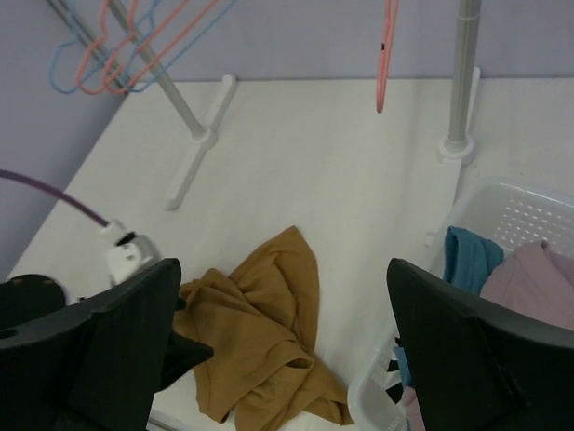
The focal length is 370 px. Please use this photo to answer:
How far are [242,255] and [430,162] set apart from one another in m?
0.361

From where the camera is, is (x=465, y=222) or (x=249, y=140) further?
(x=249, y=140)

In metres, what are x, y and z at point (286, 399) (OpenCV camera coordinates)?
(-0.001, 0.235, 0.460)

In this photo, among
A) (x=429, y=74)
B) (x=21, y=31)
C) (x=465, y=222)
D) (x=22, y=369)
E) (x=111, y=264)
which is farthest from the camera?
(x=21, y=31)

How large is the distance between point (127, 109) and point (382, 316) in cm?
83.5

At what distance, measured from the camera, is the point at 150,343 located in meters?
0.115

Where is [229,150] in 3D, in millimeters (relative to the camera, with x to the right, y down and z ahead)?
(-123, -139, 778)

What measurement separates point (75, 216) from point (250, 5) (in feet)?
1.922

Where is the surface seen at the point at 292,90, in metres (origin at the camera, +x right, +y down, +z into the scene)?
(0.012, -0.279, 0.816)

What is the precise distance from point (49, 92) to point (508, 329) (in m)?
1.030

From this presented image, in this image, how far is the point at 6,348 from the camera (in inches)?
2.29

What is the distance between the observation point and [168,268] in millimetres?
133

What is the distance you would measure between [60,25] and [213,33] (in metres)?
0.381

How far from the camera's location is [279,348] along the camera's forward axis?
485 millimetres

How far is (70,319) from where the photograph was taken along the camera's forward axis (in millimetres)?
84

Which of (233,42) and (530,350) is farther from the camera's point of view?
(233,42)

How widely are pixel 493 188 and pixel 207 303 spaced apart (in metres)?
0.437

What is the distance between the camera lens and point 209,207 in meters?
0.714

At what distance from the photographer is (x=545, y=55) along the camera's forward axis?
2.004ft

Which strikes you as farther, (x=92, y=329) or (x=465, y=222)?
(x=465, y=222)

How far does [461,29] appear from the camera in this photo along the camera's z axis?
41.5 cm

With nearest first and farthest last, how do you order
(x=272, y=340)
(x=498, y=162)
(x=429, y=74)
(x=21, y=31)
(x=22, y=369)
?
(x=22, y=369) < (x=272, y=340) < (x=498, y=162) < (x=429, y=74) < (x=21, y=31)

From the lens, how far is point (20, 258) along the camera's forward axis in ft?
2.744
